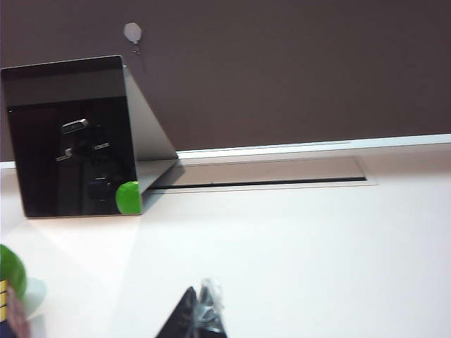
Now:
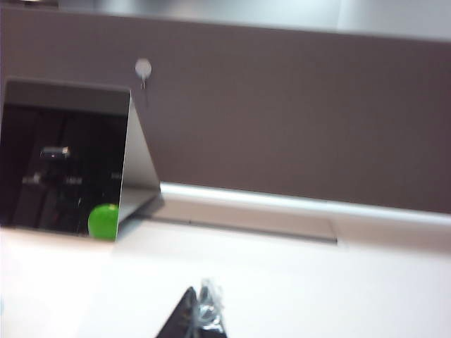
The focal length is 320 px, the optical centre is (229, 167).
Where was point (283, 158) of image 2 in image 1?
[297, 102]
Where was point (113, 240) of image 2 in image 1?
[140, 214]
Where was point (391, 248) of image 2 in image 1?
[425, 176]
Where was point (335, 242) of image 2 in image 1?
[364, 180]
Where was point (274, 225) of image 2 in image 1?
[297, 173]
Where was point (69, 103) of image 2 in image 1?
[64, 84]
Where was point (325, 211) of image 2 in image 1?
[349, 150]
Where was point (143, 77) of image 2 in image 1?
[134, 41]
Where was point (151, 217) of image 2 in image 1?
[172, 185]
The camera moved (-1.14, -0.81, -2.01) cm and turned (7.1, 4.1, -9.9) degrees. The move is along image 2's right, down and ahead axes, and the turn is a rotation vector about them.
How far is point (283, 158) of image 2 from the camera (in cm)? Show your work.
In image 1: (297, 102)
Lens distortion: small
With the camera's turn undone = (297, 102) rotated by (-7.1, -4.1, 9.9) degrees = (279, 153)
Parallax in y = 153 - 158 = -5 px, too small to triangulate
Depth: about 63.6 cm
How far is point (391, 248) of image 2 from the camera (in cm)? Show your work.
In image 1: (425, 176)
Lens distortion: small
With the camera's turn undone = (425, 176) rotated by (-7.1, -4.1, 9.9) degrees = (390, 246)
Parallax in y = 246 - 248 = -2 px, too small to triangulate
Depth: about 53.6 cm
